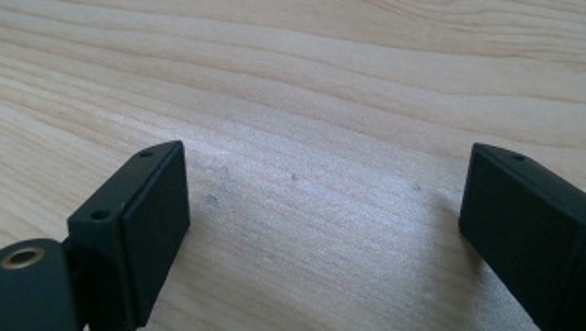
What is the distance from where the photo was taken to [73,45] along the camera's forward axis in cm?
13.0

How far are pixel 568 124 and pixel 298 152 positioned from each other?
0.261 feet

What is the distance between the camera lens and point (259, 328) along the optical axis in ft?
0.300

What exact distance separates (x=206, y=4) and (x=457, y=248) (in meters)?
0.112

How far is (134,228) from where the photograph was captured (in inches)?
2.56

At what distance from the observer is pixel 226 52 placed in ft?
0.422

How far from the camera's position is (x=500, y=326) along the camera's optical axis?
0.301 feet

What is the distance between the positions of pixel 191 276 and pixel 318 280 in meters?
0.031

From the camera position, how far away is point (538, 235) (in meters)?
0.066

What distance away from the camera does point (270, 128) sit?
116mm

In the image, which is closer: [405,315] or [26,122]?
[405,315]

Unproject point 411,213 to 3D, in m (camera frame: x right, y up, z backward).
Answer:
(0.030, -0.012, -0.104)

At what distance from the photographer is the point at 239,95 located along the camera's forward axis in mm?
121

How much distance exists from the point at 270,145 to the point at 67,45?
78 mm

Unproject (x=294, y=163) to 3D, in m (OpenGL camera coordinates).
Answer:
(0.000, 0.001, -0.111)

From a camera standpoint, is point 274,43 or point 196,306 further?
point 274,43

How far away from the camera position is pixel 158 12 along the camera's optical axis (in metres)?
0.137

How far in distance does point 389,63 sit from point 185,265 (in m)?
0.085

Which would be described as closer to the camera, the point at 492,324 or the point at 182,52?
the point at 492,324

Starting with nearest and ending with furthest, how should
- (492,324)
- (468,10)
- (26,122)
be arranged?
(492,324) → (26,122) → (468,10)

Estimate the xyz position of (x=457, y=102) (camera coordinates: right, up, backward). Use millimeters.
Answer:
(49, 19, -120)

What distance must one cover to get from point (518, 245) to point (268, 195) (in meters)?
0.058

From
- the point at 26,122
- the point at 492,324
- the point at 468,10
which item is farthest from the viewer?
the point at 468,10
